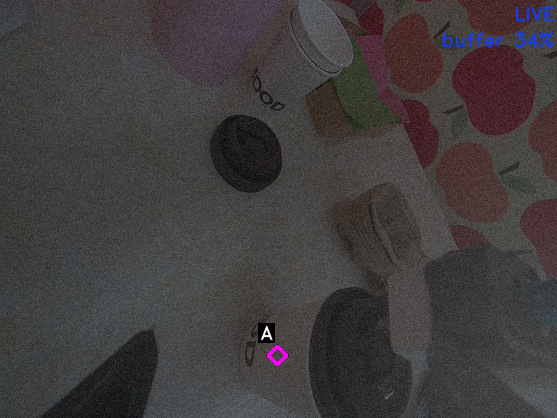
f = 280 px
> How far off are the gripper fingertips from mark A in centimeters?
14 cm.
